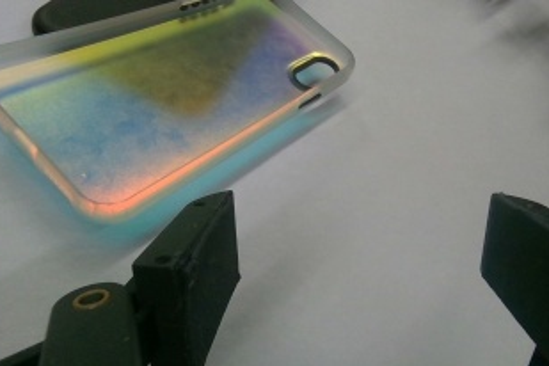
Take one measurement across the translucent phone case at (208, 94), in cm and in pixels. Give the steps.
Real span ≈ 16.6 cm
Endpoints: (19, 142), (351, 59)
Apparent span = √((351 - 19)² + (142 - 59)²) = 342 px
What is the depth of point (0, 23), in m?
0.158
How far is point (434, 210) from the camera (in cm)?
19.5
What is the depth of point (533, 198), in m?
0.230
